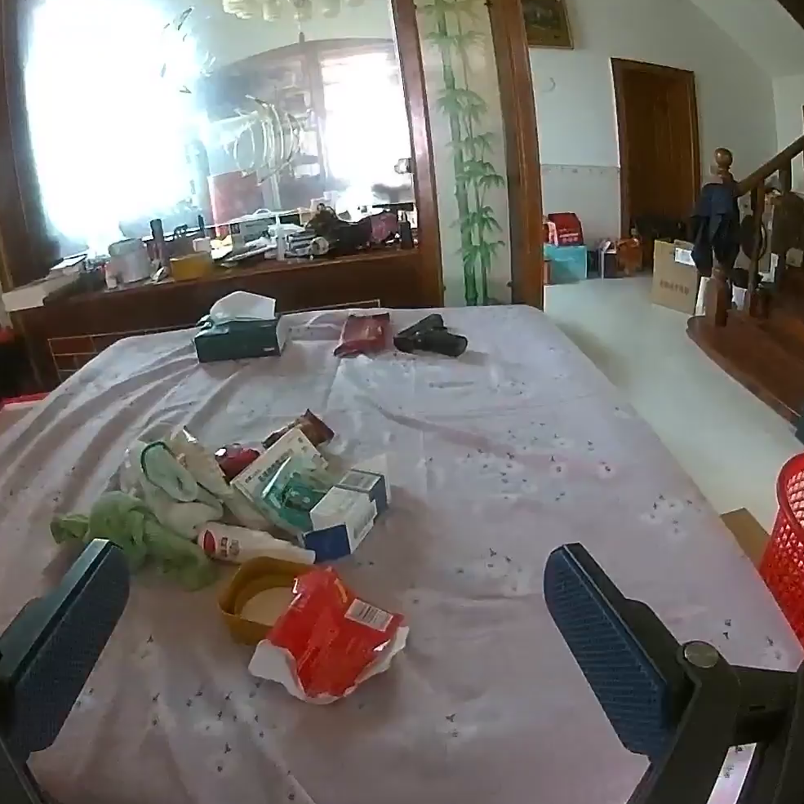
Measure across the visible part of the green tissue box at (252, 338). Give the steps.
Actual size ≈ 15.9 cm
Opposite edges: (193, 342), (285, 337)
Size in pixels = √((285 − 193)² + (342 − 337)²) = 92 px
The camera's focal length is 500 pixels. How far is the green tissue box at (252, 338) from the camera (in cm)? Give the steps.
Depth = focal length × actual size ÷ size in pixels = 500 × 15.9 ÷ 92 = 86.4 cm
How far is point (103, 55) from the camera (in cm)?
140.3
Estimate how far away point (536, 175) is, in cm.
101.2
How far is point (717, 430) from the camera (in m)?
1.696
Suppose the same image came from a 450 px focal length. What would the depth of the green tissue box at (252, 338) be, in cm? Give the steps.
Depth = focal length × actual size ÷ size in pixels = 450 × 15.9 ÷ 92 = 77.8 cm
